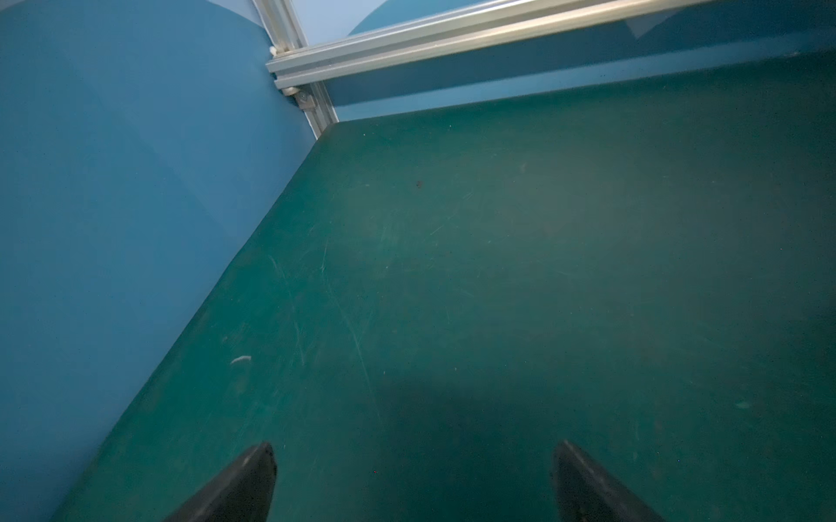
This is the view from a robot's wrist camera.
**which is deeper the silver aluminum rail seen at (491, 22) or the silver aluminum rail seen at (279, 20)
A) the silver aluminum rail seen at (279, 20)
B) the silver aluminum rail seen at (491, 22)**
A

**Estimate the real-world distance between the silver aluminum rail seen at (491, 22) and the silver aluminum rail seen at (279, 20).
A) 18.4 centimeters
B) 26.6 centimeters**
B

